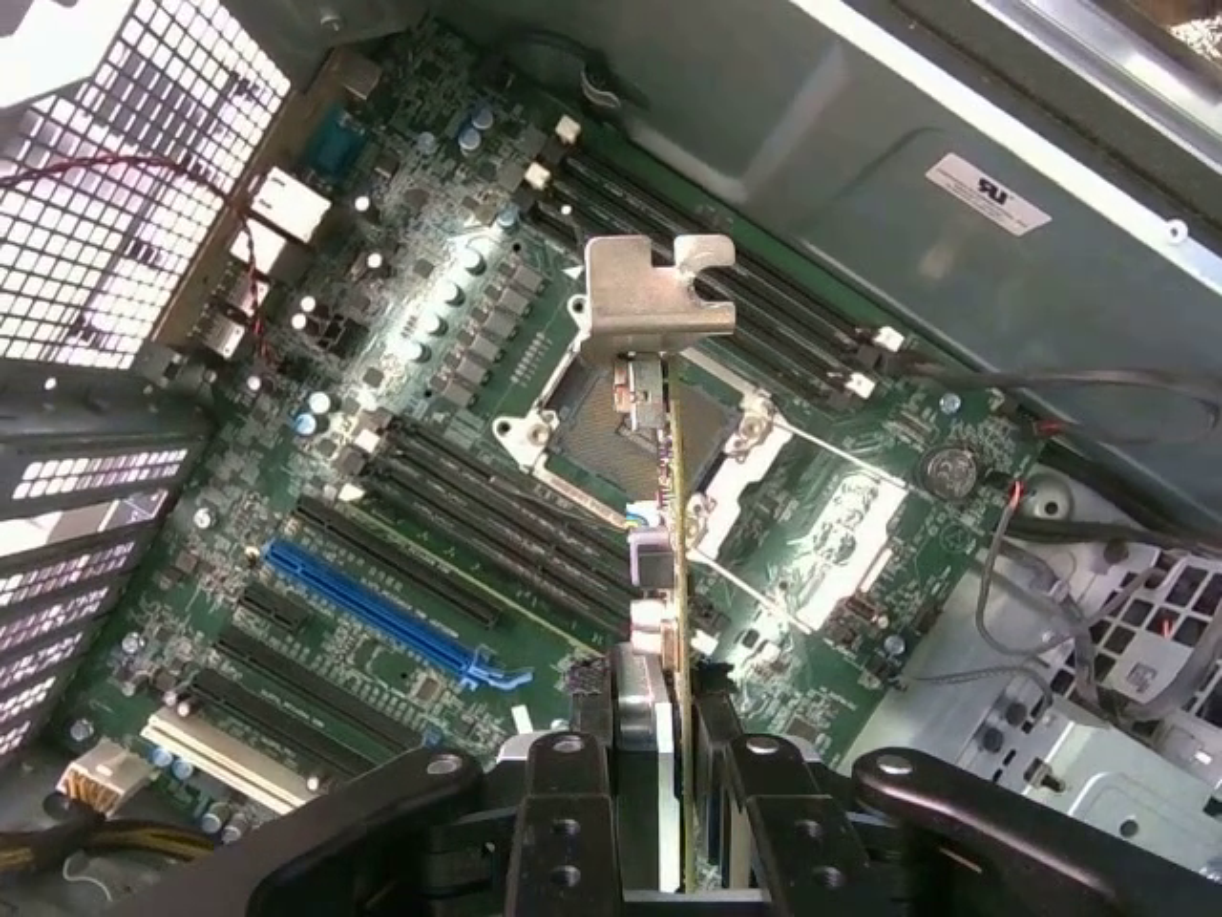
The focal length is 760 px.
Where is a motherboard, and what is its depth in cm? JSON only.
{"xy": [384, 572], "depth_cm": 29.7}
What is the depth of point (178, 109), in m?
0.207
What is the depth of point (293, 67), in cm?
24.3
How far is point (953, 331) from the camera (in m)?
0.282
